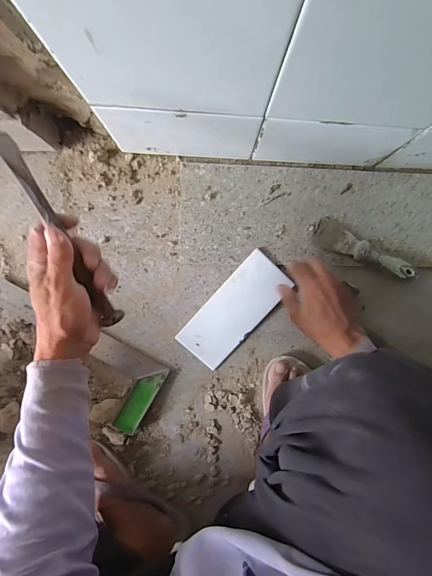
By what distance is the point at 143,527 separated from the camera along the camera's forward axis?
49.8 centimetres

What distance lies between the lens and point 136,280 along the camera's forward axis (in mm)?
540

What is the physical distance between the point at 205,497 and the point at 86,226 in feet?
1.637

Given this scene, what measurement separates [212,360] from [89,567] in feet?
1.009

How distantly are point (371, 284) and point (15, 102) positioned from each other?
1.803 ft

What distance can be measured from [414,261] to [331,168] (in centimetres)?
20.4

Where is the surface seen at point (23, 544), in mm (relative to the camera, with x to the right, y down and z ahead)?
(-156, 209, 265)

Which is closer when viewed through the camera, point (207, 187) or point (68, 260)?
point (68, 260)

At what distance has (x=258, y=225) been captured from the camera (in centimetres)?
52.6

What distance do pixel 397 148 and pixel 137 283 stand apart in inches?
16.76

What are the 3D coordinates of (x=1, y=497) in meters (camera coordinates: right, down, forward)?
(-0.186, 0.184, 0.289)

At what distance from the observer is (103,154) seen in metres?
0.516

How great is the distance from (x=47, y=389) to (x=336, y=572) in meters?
0.275

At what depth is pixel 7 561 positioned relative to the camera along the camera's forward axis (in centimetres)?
25.9

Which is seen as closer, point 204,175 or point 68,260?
point 68,260

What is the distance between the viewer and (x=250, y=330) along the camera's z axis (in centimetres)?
53.7

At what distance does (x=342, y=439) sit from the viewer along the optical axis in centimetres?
17.7

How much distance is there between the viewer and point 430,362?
1.795ft

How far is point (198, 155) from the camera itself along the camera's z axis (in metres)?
0.522

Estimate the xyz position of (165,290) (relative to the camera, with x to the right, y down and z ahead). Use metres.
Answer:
(-0.081, 0.005, 0.542)

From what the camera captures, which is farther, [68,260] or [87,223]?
[87,223]
